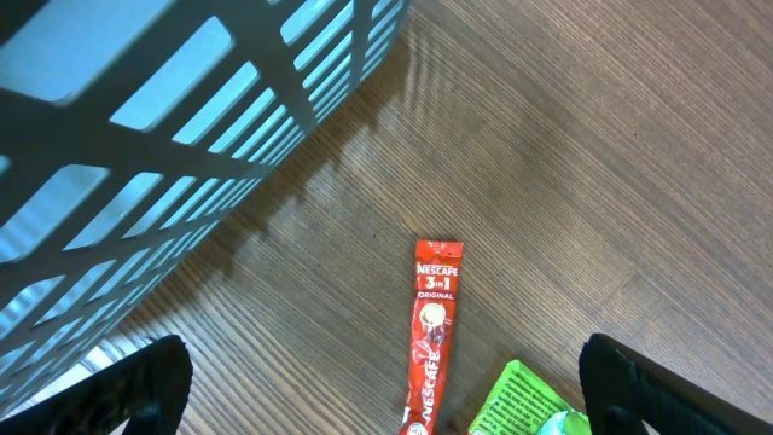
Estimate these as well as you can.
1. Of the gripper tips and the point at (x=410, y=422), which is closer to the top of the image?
The gripper tips are nearer the top of the image than the point at (x=410, y=422).
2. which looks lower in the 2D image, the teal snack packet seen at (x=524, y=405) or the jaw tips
The teal snack packet seen at (x=524, y=405) is lower in the 2D image.
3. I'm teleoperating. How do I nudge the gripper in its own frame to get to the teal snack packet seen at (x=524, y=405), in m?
It's 0.100 m right, 0.174 m down and 0.124 m forward.
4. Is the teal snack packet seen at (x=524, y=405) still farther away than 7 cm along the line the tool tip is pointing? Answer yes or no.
yes
